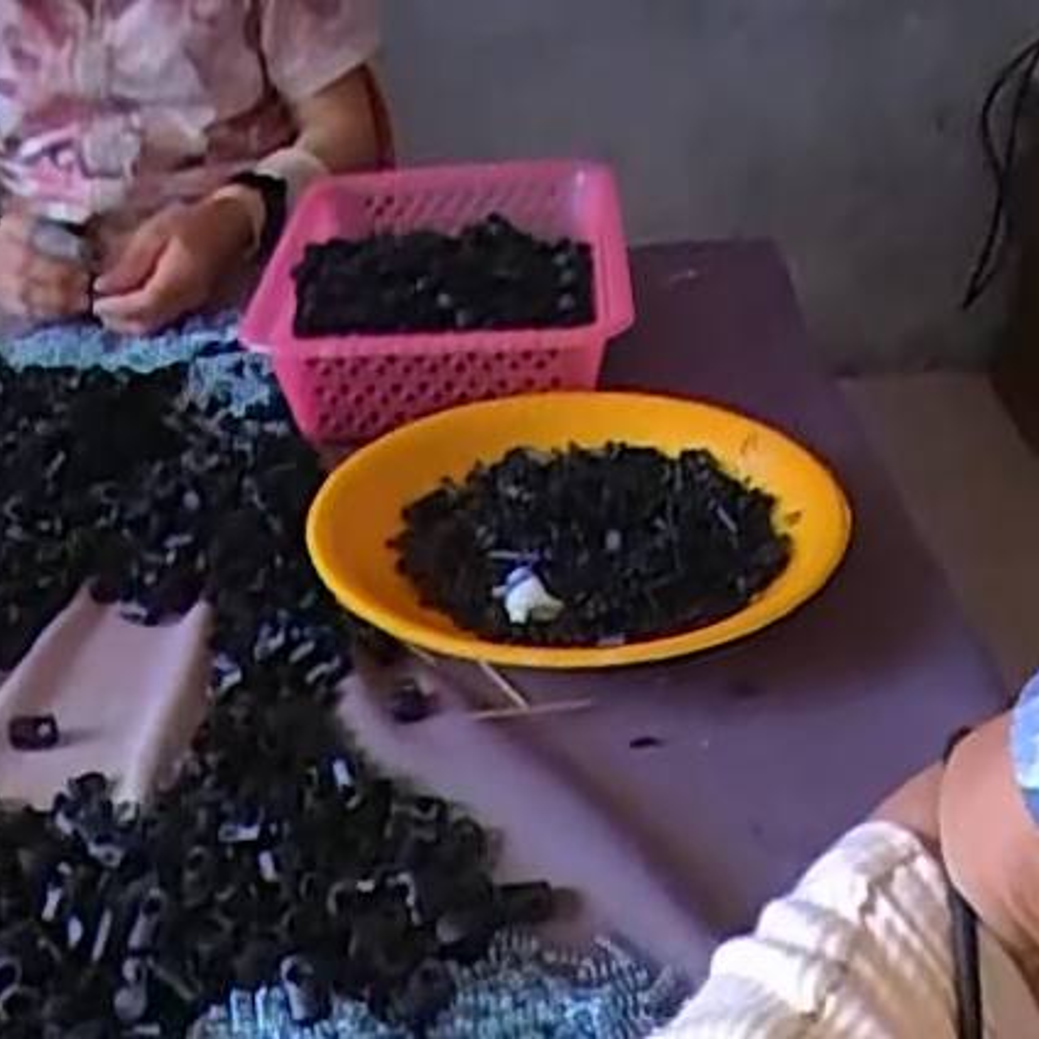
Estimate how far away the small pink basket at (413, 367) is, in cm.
88.7
